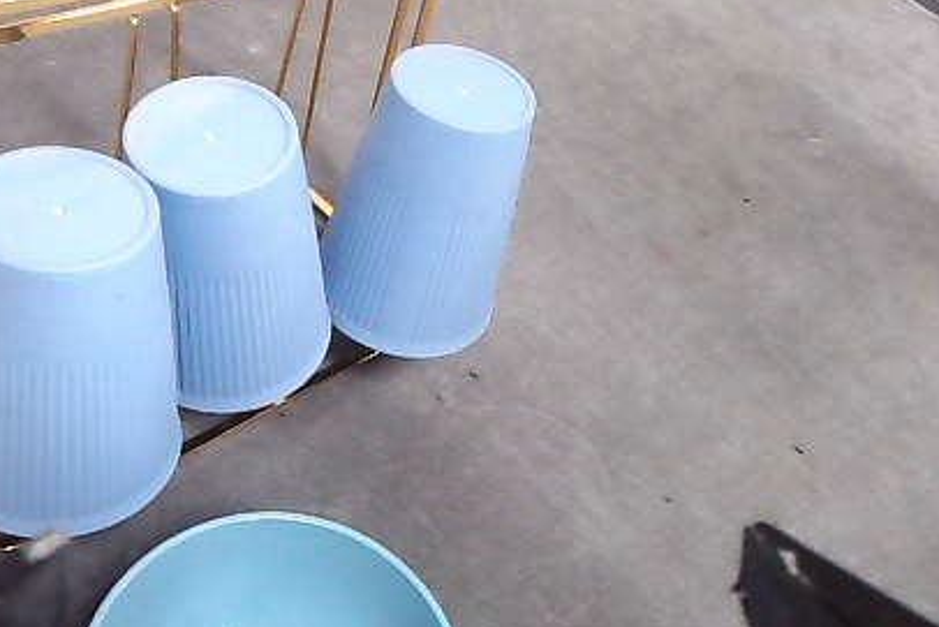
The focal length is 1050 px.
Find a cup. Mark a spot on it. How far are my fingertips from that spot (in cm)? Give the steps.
Where the fingertips would meet: pixel (414, 561), depth ≈ 12.3 cm
Cup: pixel (56, 436), depth ≈ 32.1 cm
Ahead = object depth - fingertip depth = 32.1 - 12.3 = 19.8 cm
Right of the fingertips ≈ -10.7 cm
Down from the fingertips ≈ 0.9 cm
Straight-line distance = √(ahead² + right² + down²) = √(19.8² + (-10.7)² + 0.9²) = 22.5 cm
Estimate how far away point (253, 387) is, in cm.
39.7
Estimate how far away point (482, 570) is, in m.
0.432
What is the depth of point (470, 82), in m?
0.390
